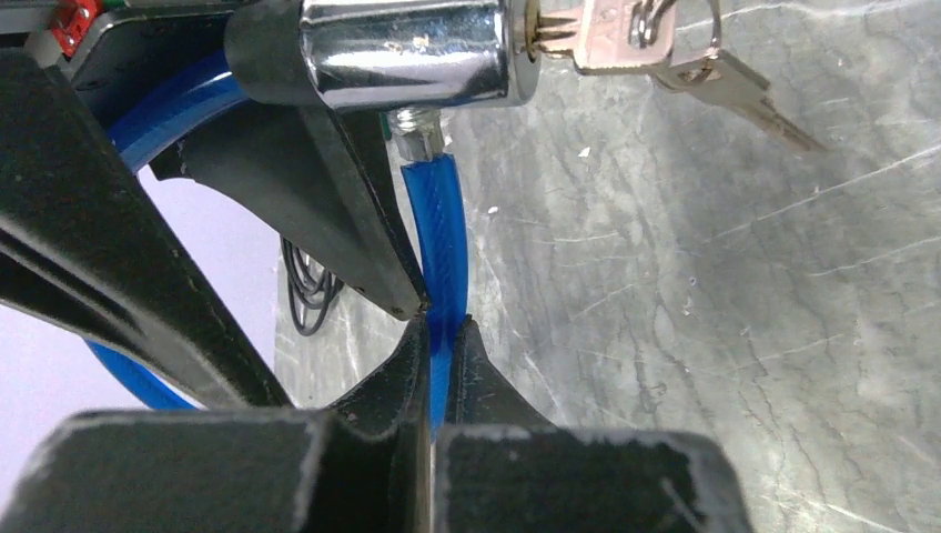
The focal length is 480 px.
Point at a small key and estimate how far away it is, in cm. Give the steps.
Location: (583, 33)
Opposite edges: (534, 37), (674, 37)
Apparent size = 674 − 534 = 140 px
Actual size ≈ 2.3 cm
Depth = focal length × actual size / apparent size = 480 × 2.3 / 140 = 7.9 cm
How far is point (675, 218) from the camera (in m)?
0.180
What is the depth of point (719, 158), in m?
0.168
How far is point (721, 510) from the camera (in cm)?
3.1
